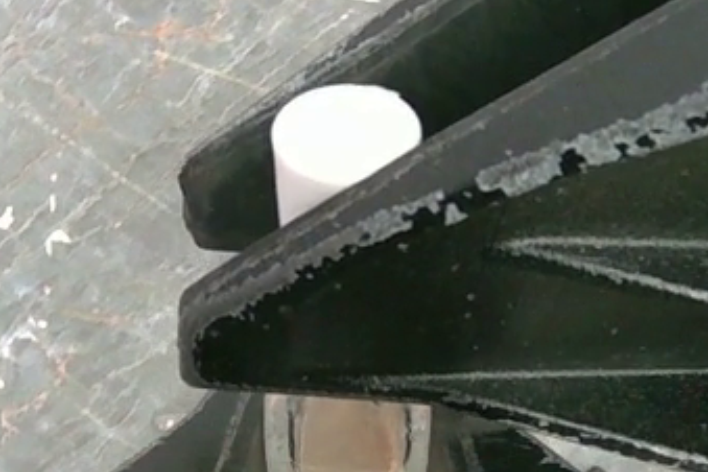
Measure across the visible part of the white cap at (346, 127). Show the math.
Real size ≈ 1.5 cm
Edges: (276, 169), (399, 97)
Size in pixels = sqrt((399 - 276)^2 + (169 - 97)^2) = 143 px
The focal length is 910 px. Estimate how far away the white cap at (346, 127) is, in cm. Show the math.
Distance = focal length * real size / size in pixels = 910 * 1.5 / 143 = 9.5 cm
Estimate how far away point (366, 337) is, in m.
0.090
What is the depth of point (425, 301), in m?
0.086
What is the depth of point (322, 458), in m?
0.118
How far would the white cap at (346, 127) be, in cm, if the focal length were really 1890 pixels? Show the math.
Distance = focal length * real size / size in pixels = 1890 * 1.5 / 143 = 19.8 cm
